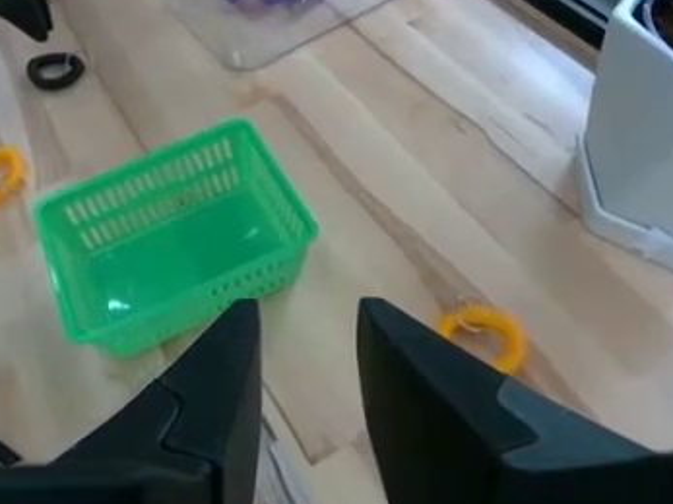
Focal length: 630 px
pixel (472, 121) vs pixel (563, 266) nearer	pixel (563, 266)
which farther pixel (76, 316) vs pixel (363, 119)	pixel (363, 119)
nearest to cam (pixel (516, 499)|pixel (497, 101))	pixel (516, 499)
distance from camera to pixel (561, 12) (centimeters)	53.4
pixel (516, 499) to pixel (472, 121) straight line (centimeters)	44.7
